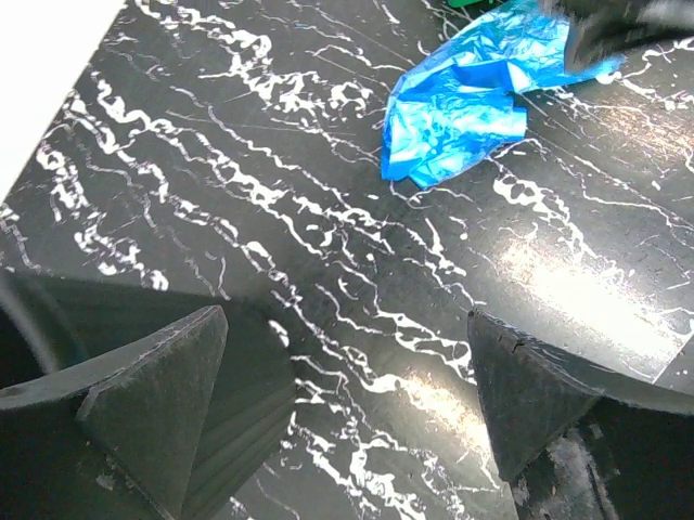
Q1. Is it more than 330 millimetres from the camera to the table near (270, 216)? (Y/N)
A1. Y

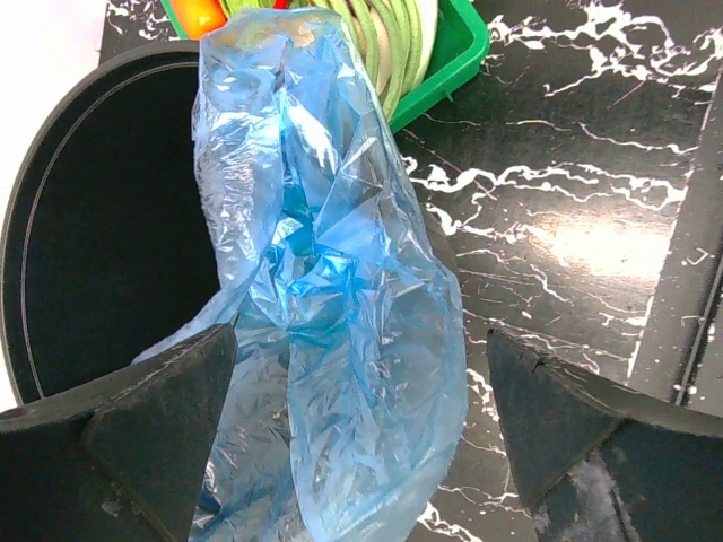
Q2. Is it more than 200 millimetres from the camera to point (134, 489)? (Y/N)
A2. N

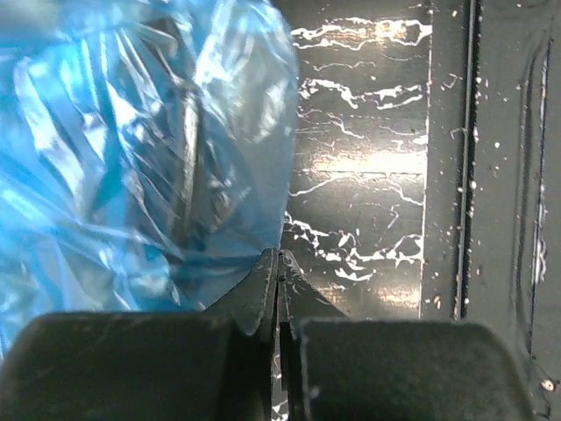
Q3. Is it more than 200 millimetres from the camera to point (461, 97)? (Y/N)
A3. Y

